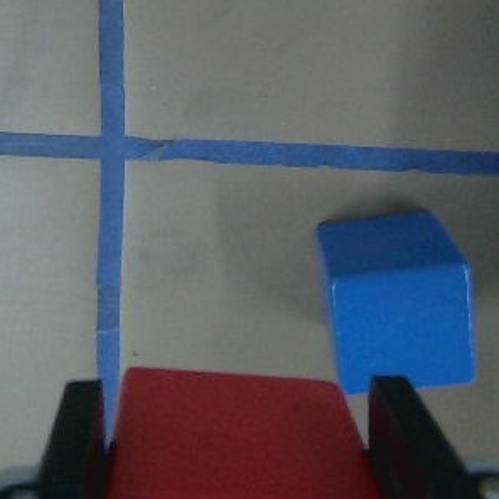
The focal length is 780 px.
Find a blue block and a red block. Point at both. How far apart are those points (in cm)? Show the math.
Blue block: at (397, 273), depth ~ 27.6 cm
Red block: at (225, 457), depth ~ 14.2 cm
Difference in the image plane ~ 6.9 cm
Depth difference = 27.6 - 14.2 = 13.4 cm
Total distance = sqrt(difference in the image plane**2 + depth difference**2) = sqrt(6.9**2 + 13.4**2) = 15.1 cm
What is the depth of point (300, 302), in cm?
33.5
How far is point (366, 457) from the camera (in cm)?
14.7
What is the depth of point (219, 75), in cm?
30.9
